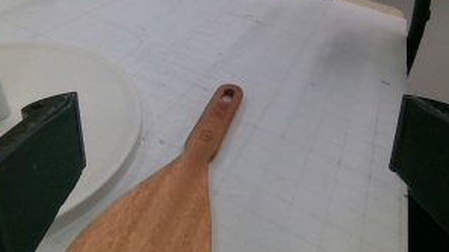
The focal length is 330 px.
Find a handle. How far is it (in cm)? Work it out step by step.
Pixel: (204, 138)
Edges: (201, 115), (227, 128)
Span in pixels = √((227 − 201)² + (128 − 115)²) = 29 px
Physical span ≈ 2.4 cm
Depth = focal length × physical span ÷ span in pixels = 330 × 2.4 ÷ 29 = 27.3 cm
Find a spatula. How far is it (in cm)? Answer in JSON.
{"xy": [148, 233], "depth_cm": 18.8}
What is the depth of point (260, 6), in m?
0.495
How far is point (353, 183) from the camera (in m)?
0.244
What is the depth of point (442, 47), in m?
2.019
